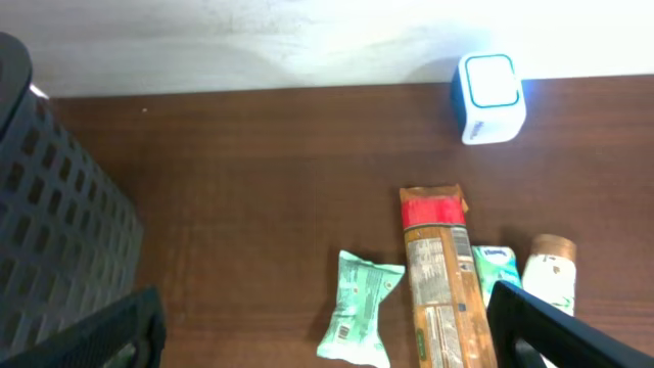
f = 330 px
Question: Which one is farther, camera-wise: the green pouch at <360, 306> or the spot at pixel <125, 51>?
Answer: the spot at pixel <125, 51>

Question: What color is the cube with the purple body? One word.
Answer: White

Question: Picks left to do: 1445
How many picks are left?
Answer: 1445 picks

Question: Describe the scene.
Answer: A dark brown wooden surface holds a few packaged items, including a light green wrapper and a long brown package with a red band. A white cube sits near the pale wall at the back, and a grey basket with holes stands on the left. Black gripper fingers show at the lower edge.

Question: Length of the straight line joining the green pouch at <360, 306> and the spot at pixel <556, 283> in metres?
Answer: 0.235 metres

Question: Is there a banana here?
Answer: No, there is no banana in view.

